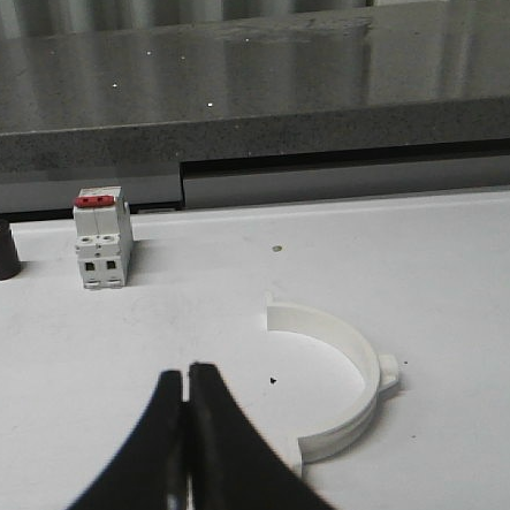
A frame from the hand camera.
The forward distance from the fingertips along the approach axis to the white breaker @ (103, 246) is 0.327m.
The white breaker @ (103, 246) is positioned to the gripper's left.
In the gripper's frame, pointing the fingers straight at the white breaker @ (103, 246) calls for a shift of 0.069m to the left and 0.081m down.
